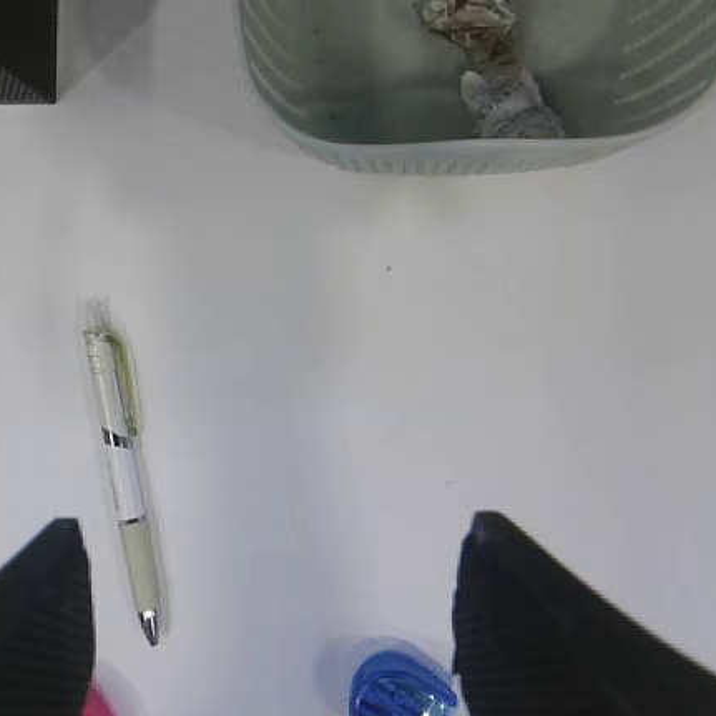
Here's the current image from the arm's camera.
Input: how far till the fingertips are even with the white pen near (x=108, y=358)
Output: approximately 22.3 centimetres
Input: Is the white pen near (x=108, y=358) within 4 centimetres of the gripper's line of approach? Write 1 for yes and 0 for no.
Output: 0
